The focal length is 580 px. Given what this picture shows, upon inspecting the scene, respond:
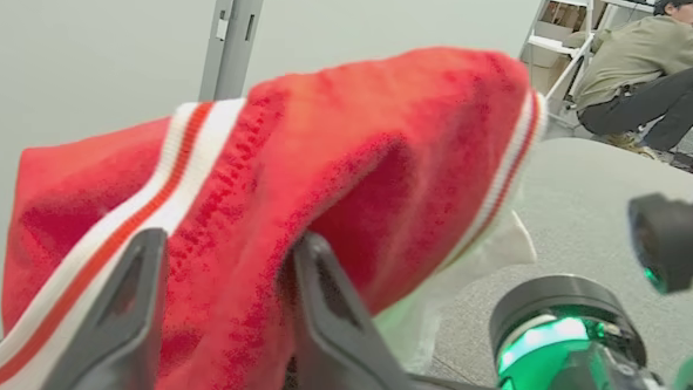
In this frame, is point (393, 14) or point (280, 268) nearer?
point (280, 268)

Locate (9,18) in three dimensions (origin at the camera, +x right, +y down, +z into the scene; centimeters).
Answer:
(-31.5, -17.2, 49.6)

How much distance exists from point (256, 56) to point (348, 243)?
731 mm

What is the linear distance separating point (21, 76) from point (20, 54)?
0.91 inches

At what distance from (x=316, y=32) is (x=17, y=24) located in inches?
18.80

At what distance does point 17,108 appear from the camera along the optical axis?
1.766ft

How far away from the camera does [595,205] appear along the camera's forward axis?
2.730 feet

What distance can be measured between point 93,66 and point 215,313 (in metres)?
0.58

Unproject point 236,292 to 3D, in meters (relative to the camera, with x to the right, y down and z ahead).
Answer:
(-0.018, 0.017, 0.097)

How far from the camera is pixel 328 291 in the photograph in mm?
93

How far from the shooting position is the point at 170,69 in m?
0.69

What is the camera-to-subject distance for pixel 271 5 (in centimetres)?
78.9

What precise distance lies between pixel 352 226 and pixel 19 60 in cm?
53.5

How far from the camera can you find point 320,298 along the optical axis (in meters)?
0.09

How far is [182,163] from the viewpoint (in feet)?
0.37

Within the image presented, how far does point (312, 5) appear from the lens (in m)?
0.86

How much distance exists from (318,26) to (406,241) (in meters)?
0.81

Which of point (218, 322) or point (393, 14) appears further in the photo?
point (393, 14)

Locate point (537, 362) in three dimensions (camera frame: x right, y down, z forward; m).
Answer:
(0.053, 0.048, 0.177)

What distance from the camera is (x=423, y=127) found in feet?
0.38

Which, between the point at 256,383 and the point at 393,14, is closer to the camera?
the point at 256,383
